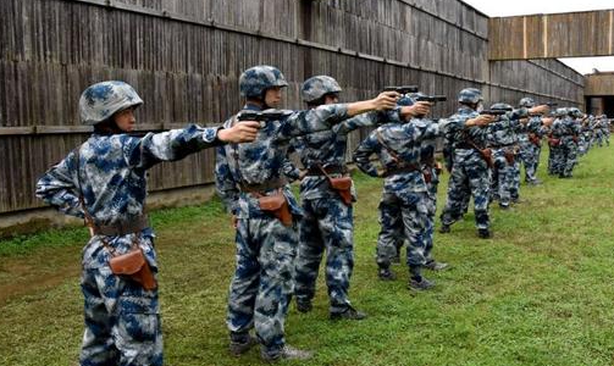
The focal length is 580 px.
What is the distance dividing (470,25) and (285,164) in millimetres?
23113

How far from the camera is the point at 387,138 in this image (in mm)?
6382

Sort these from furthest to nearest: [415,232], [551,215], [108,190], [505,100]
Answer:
1. [505,100]
2. [551,215]
3. [415,232]
4. [108,190]

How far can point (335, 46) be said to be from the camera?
52.3 ft

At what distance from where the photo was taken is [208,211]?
11461mm

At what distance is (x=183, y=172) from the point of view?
11559 millimetres

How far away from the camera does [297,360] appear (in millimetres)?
4472

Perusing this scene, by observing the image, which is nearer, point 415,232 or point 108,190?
point 108,190

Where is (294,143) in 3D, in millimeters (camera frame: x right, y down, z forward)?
(-118, -385, 5573)

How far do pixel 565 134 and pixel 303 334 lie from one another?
13398 mm

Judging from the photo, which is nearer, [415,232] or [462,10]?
[415,232]

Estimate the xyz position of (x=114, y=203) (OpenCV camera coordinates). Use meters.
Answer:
(-1.10, 0.11, 3.30)

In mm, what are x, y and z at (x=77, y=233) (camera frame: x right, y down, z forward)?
(-3668, 807, 9305)

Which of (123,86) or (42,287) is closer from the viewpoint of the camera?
(123,86)

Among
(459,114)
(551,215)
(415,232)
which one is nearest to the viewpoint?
(415,232)

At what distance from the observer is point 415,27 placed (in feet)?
67.5

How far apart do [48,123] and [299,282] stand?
544 centimetres

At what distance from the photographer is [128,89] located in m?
3.35

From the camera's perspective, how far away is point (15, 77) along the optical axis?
27.8 feet

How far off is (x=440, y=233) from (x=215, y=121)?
17.7 ft

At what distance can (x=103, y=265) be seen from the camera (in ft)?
10.7

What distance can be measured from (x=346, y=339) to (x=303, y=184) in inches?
61.1

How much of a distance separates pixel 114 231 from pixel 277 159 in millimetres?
1559
